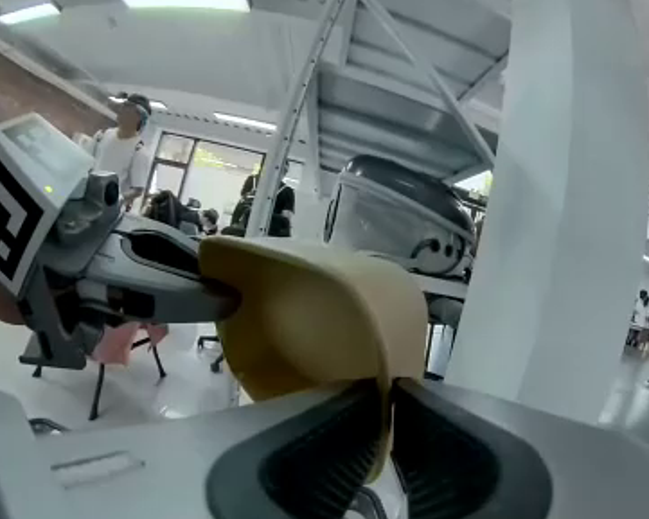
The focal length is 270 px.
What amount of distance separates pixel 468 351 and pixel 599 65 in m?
0.558

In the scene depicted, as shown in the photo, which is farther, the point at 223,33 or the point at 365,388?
the point at 223,33

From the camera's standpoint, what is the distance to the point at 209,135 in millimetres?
4945

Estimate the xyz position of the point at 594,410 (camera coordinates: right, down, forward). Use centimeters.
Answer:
(43.5, 26.9, 28.3)

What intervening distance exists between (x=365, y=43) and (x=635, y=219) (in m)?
1.033

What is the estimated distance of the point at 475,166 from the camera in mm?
790

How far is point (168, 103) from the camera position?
4.205 m

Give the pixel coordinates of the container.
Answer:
[304,307]

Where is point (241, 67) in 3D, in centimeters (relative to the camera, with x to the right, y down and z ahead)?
(-104.0, -215.9, 277.9)

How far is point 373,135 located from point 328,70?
0.327m

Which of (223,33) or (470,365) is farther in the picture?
(223,33)

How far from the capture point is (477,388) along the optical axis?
0.381 m

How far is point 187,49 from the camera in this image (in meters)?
2.569

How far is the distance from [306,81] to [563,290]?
57.4 cm

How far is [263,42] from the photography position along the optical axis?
2.261 metres

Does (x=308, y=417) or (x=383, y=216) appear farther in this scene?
(x=383, y=216)

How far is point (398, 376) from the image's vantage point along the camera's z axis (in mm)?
99

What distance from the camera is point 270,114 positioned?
3.896 metres
